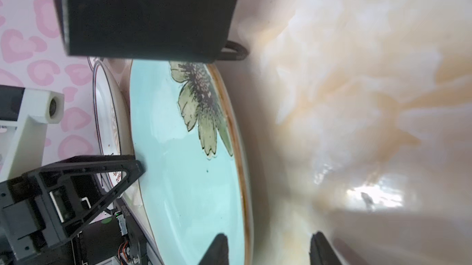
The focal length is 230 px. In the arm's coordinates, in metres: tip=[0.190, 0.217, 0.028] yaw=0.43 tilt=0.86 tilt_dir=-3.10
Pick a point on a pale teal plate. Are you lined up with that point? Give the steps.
Pale teal plate: pixel (185, 131)
Where the gripper would land if lowered straight down: (303, 222)
Gap right in the picture ≈ -0.106 m
Gap up in the picture ≈ 0.025 m
Picture right, in the arm's axes = (cos(yaw), sin(yaw)) = (cos(0.43), sin(0.43)) = (0.909, 0.417)
Picture up, in the arm's axes = (-sin(yaw), cos(yaw)) = (-0.417, 0.909)
Move = gap right · picture right + gap up · picture up = -0.106 · (0.909, 0.417) + 0.025 · (-0.417, 0.909) = (-0.107, -0.021) m
New position = tip + move = (0.190, 0.217) + (-0.107, -0.021) = (0.083, 0.196) m
Length of the move = √((-0.107)² + (-0.021)²) = 0.109 m
Lined up (within 0.02 m)? 0.109 ≥ 0.02, so no
